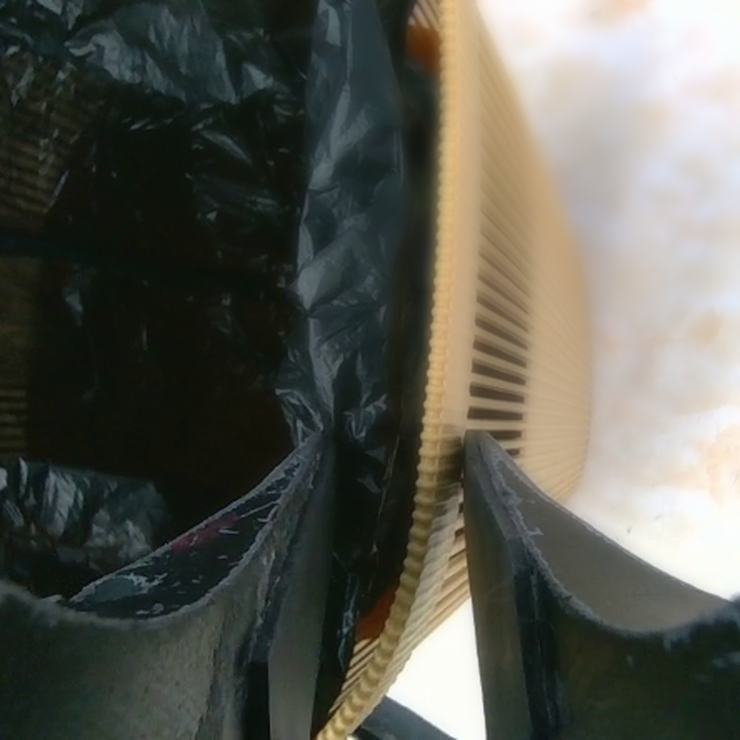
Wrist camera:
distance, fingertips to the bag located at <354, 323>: 2.7 cm
